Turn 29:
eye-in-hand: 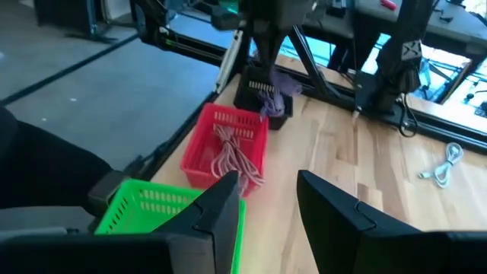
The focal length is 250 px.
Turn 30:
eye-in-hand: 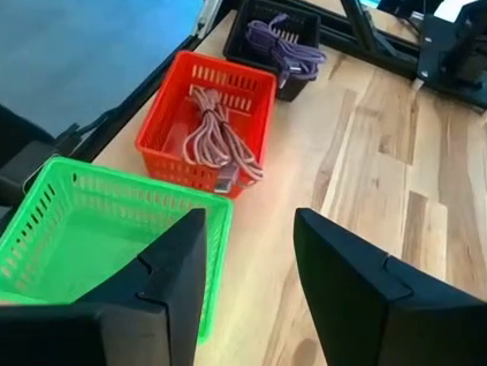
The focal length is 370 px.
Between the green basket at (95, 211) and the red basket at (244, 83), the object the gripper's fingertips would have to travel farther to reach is the red basket.
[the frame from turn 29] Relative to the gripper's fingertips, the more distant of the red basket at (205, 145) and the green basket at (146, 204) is the red basket.
